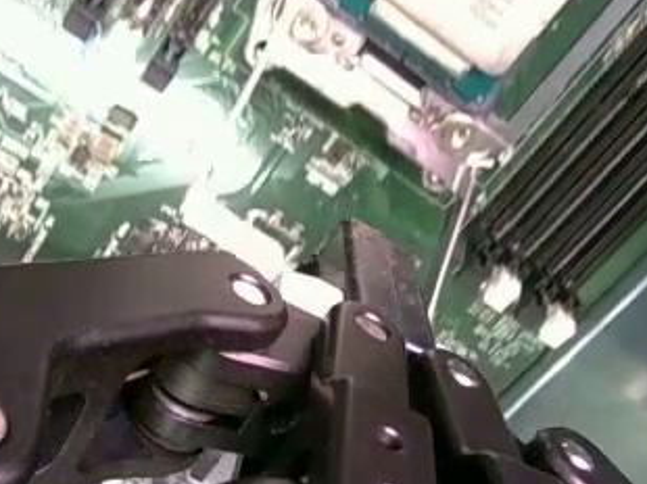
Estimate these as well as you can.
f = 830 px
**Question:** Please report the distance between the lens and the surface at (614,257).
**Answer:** Close to 235 millimetres.

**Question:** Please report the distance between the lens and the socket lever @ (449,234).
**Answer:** Close to 230 millimetres.

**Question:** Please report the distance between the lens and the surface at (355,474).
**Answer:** Close to 86 millimetres.

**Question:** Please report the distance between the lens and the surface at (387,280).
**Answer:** Close to 155 millimetres.

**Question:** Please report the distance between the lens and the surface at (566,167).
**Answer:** Close to 225 millimetres.

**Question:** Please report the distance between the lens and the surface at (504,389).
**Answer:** Close to 258 millimetres.

